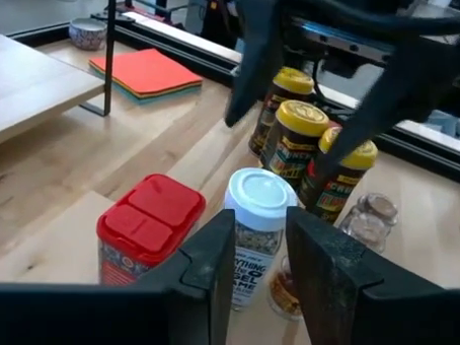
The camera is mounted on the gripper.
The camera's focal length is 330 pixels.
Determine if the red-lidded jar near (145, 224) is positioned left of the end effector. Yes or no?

Yes

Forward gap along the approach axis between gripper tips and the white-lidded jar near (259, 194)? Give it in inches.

3 in

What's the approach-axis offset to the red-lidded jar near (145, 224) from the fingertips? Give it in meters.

0.08 m

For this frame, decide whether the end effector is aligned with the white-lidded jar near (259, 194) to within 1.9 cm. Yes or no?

No

